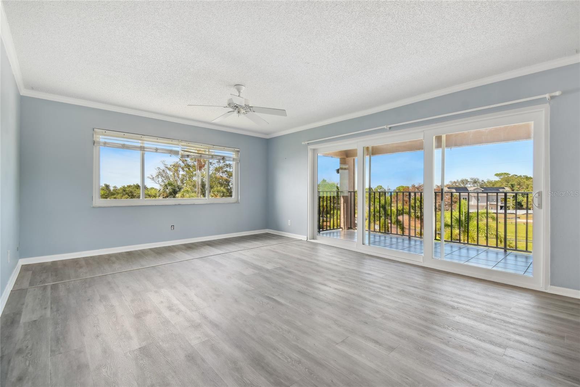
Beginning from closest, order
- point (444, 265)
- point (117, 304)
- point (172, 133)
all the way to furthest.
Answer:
point (117, 304) → point (444, 265) → point (172, 133)

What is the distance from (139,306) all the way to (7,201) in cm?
196

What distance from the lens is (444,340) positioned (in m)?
1.87

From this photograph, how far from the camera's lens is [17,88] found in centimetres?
335

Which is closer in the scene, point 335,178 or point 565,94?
point 565,94

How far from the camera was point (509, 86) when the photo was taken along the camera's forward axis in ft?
10.0

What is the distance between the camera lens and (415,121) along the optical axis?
3840 millimetres

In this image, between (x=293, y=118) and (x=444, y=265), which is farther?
(x=293, y=118)

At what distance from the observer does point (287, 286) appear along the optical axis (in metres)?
2.93

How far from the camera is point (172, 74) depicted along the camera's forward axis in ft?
10.2

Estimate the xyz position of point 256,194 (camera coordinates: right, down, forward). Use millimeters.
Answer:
(-874, 33, 6473)

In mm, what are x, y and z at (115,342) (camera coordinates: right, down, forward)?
(-1276, 1086, 1832)

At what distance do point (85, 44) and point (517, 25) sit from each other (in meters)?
4.04

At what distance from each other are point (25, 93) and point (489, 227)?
275 inches

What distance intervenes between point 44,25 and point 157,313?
274 cm

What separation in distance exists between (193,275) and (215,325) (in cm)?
136

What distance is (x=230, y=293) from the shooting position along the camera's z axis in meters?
2.72

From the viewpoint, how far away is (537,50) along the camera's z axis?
101 inches

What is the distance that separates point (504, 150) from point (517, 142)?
0.15 m

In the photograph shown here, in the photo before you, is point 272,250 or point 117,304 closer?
point 117,304

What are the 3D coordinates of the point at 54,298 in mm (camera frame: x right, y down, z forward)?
(-2424, 1079, 2590)

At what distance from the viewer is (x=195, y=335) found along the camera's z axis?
1.93 metres

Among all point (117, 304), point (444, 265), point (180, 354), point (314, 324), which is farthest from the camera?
point (444, 265)
